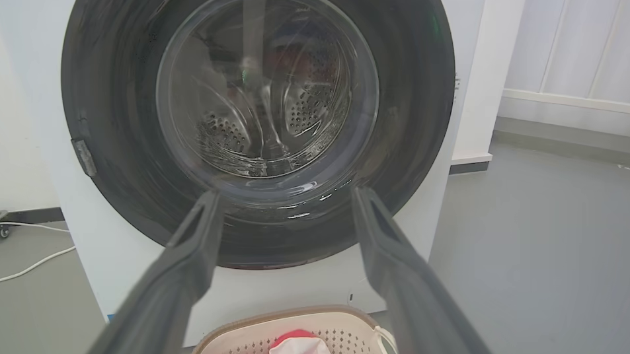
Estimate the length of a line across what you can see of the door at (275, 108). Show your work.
Actual size ≈ 48.6 cm
Opposite edges: (64, 108), (451, 108)
Size in pixels = 451 - 64 = 387 px
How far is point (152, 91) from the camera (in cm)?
41.7
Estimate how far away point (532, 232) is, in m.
0.983
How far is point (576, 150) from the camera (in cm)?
147.4
